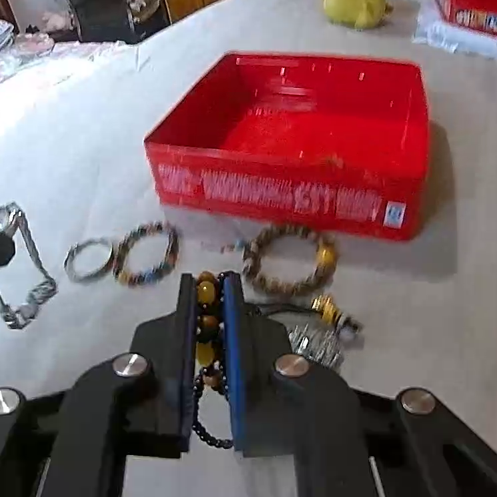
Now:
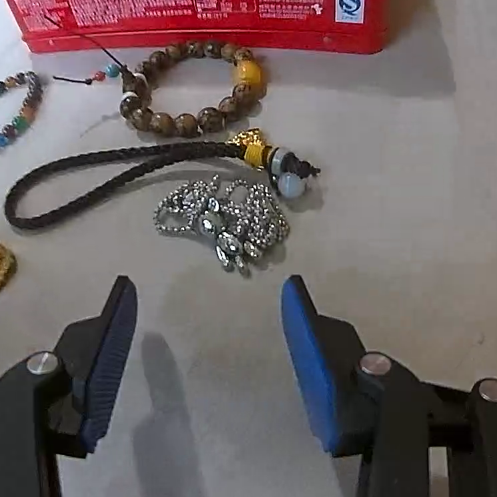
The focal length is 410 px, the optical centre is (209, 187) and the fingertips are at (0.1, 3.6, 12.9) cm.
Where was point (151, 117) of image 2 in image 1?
[265, 283]
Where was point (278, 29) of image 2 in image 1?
[346, 223]
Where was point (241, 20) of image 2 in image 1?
[323, 216]
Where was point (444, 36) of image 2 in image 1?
[458, 224]
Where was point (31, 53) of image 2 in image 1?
[161, 202]
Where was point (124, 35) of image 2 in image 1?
[238, 207]
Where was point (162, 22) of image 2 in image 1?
[268, 207]
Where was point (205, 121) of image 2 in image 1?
[299, 289]
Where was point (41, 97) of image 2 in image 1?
[178, 246]
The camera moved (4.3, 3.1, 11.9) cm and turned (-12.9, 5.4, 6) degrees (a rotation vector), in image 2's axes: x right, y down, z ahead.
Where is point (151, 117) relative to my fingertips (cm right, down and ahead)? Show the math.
Match in image 1: (265, 283)
Lens distortion: small
Without the rotation = (265, 283) rotated by (12.9, -5.4, -6) degrees = (230, 185)
Shift in x = 230 - 151 = 79 px
Pixels from centre = 230 - 209 = 21 px
Depth = (focal length * move right - pixels from centre * move ahead) / shift = (410 * 4.3 - 21 * 11.9) / 79 = (1763 - 249.9) / 79 = 1513.1 / 79 = 19.2 cm
Right of the camera: about -2.8 cm
Down from the camera: about -3.4 cm
From the fingertips = (right, down, depth) - fingertips = (-2.8, -3.4, 19.2) - (0.1, 3.6, 12.9) = (-2.9, -7.0, 6.3) cm
Between the fingers? no
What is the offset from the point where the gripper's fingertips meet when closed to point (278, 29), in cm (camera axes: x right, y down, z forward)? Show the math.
Match in image 1: (346, 223)
Lens distortion: too large to triangulate
Estimated depth: about 20.6 cm
Right of the camera: about 3.7 cm
Down from the camera: about -8.5 cm
From the fingertips = (right, down, depth) - fingertips = (3.7, -8.5, 20.6) - (0.1, 3.6, 12.9) = (3.6, -12.1, 7.7) cm
Between the fingers? no
